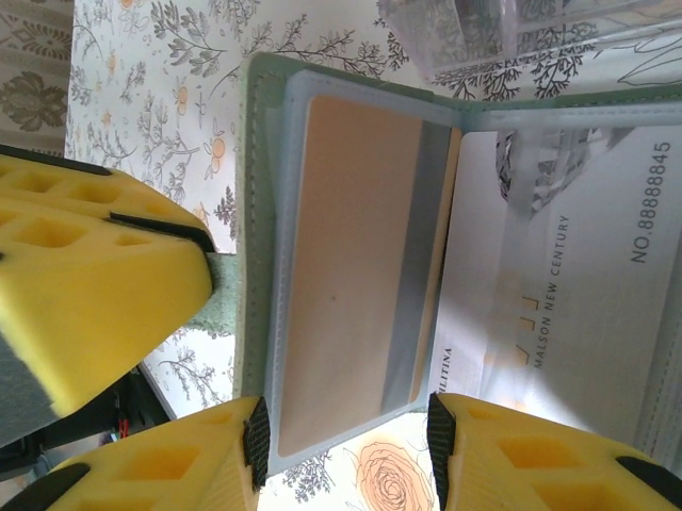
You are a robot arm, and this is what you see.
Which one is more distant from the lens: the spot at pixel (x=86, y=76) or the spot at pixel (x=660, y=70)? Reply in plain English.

I'd go with the spot at pixel (x=86, y=76).

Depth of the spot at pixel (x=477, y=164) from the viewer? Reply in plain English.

The depth is 12.1 centimeters.

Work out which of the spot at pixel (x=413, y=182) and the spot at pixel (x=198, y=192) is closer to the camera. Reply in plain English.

Looks like the spot at pixel (x=413, y=182).

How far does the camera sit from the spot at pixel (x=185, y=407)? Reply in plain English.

The spot at pixel (x=185, y=407) sits about 28.9 centimeters away.

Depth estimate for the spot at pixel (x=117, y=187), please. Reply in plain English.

Close to 10.2 centimeters.

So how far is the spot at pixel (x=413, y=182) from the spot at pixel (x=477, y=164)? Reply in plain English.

Just about 2.4 centimeters.

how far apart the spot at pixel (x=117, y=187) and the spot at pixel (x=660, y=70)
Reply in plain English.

Looks like 13.5 centimeters.

